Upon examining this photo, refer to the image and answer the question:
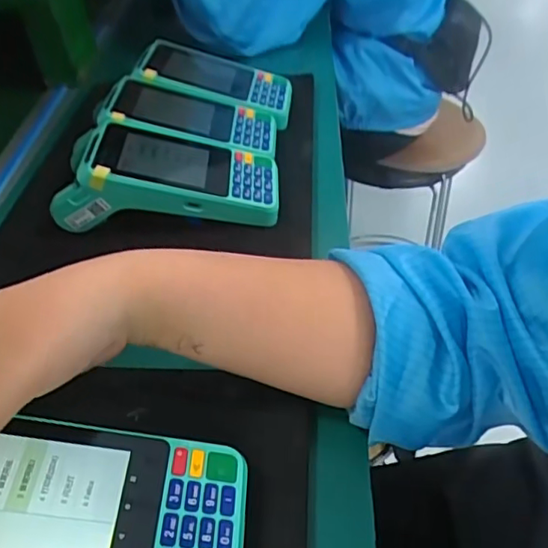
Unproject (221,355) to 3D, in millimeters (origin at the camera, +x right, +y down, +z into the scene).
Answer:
(-27, 43, 285)

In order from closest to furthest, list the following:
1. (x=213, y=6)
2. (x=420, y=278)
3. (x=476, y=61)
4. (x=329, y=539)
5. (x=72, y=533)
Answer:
(x=72, y=533) < (x=329, y=539) < (x=420, y=278) < (x=213, y=6) < (x=476, y=61)

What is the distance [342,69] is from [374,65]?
0.061 m

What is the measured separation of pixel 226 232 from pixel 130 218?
0.246 feet

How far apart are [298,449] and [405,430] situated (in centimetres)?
5.9

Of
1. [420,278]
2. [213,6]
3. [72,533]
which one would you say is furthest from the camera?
[213,6]

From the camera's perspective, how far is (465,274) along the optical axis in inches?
12.09

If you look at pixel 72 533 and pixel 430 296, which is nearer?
pixel 72 533

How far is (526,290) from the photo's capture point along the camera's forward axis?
0.285 meters

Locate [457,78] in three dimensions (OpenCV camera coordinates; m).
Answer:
(0.346, -0.367, 1.034)

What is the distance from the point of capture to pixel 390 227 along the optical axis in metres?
1.680

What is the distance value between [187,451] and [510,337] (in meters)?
0.171

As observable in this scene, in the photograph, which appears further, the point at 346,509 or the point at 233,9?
the point at 233,9

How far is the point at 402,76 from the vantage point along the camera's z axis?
3.279ft

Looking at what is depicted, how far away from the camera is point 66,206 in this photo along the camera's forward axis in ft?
1.364

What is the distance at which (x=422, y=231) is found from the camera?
1.705m

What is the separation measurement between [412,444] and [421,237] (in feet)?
4.940

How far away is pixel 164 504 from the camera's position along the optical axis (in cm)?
25.3

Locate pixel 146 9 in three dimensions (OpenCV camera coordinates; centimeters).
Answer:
(-18.6, -38.6, 80.0)

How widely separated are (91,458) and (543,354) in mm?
226

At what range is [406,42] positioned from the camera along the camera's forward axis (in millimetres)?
1005

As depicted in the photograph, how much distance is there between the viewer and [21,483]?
24.4 cm

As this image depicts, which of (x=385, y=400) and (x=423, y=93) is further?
(x=423, y=93)
